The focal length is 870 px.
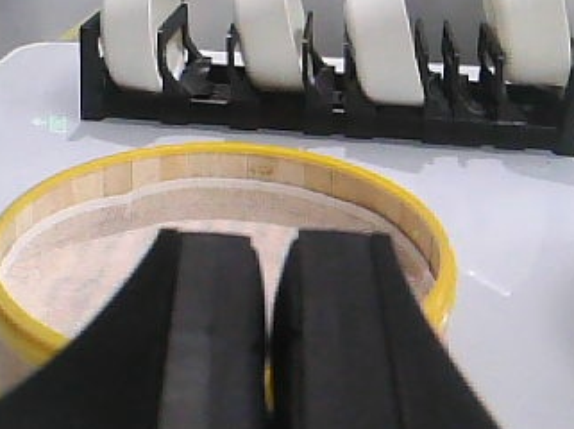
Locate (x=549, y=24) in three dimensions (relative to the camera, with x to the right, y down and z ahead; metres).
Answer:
(0.201, -0.145, 0.661)

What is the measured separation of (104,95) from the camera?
717 mm

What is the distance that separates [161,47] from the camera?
0.716m

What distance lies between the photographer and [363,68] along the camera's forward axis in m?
0.688

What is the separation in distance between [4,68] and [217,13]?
24.5 cm

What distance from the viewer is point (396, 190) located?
1.575ft

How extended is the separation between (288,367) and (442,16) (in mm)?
980

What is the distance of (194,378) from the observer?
0.284 feet

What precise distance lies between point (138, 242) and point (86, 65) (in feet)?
0.866

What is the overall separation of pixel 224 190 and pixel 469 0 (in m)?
0.591

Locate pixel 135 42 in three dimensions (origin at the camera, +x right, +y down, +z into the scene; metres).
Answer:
(-0.122, -0.137, 0.689)

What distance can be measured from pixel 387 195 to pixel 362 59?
23.2 centimetres

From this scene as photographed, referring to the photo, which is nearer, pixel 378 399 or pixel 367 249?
pixel 378 399

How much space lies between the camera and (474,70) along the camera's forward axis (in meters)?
0.877

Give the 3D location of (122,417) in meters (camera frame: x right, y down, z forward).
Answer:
(-0.014, 0.017, 0.079)

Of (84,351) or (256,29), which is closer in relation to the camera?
(84,351)

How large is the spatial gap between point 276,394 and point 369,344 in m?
0.011

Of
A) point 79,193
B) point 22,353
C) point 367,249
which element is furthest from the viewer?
point 79,193

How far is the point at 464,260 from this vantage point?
0.549 meters

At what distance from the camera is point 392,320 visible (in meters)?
0.099

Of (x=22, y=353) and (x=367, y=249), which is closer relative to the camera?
(x=367, y=249)

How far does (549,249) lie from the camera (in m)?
0.564

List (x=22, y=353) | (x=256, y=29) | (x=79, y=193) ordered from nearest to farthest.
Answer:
(x=22, y=353), (x=79, y=193), (x=256, y=29)
